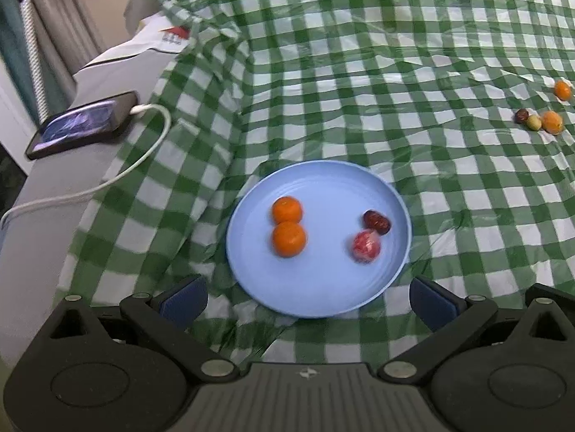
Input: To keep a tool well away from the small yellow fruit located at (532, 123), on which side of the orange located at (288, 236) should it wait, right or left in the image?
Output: left
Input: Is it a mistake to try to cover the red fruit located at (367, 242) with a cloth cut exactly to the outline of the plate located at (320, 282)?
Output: no
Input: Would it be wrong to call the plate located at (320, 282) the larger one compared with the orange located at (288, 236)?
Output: no
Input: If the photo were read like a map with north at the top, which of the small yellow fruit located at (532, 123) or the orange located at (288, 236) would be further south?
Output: the orange
